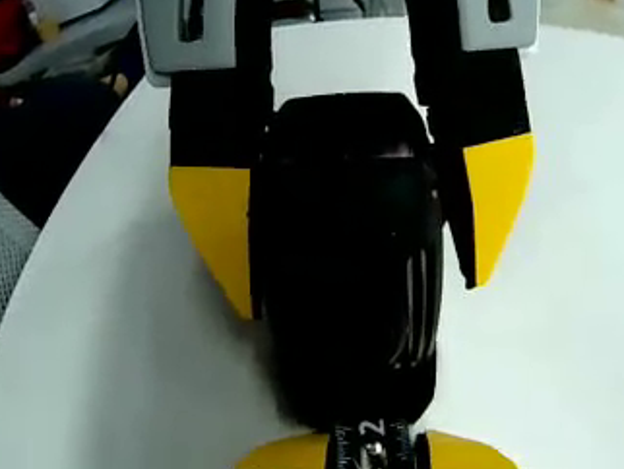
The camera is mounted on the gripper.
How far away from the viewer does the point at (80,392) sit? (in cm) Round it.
15 cm.
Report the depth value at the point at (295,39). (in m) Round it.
0.39 m.
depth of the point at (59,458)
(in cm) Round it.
13 cm.
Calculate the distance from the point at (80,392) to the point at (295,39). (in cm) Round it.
37 cm.
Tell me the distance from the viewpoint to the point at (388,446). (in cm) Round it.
11 cm.
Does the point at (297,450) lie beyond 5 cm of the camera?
Yes.
